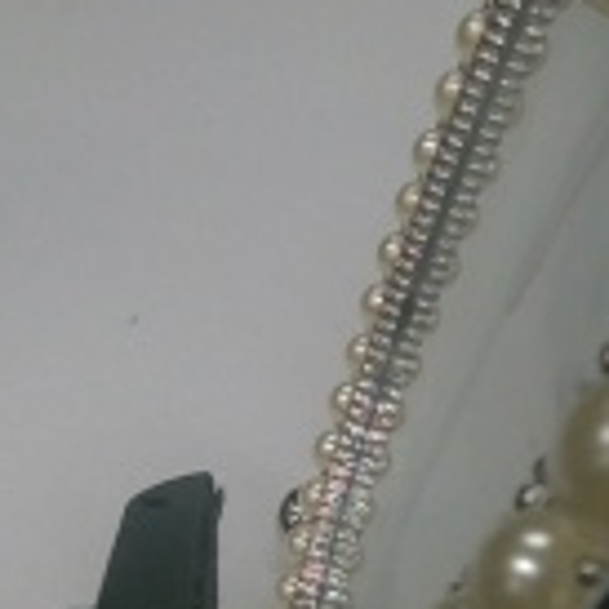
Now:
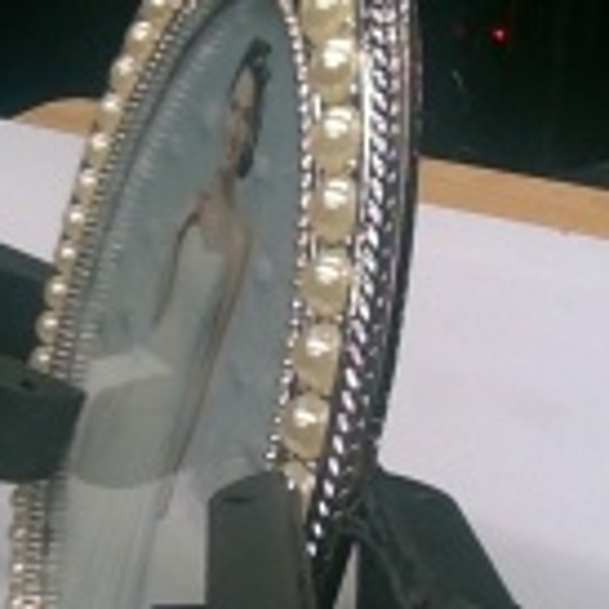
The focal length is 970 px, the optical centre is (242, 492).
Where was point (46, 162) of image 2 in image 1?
out of view
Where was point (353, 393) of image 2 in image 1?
moved
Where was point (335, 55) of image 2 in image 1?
out of view
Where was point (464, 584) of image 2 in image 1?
on the gripper
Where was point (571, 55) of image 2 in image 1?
out of view
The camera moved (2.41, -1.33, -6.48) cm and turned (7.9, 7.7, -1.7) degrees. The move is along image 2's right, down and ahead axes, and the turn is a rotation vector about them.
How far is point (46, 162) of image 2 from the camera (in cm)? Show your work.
Match in image 1: out of view, so can't triangulate
Depth ≈ 50.8 cm
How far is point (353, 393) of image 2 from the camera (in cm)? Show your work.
Match in image 1: it moved, so can't triangulate
Depth ≈ 10.2 cm
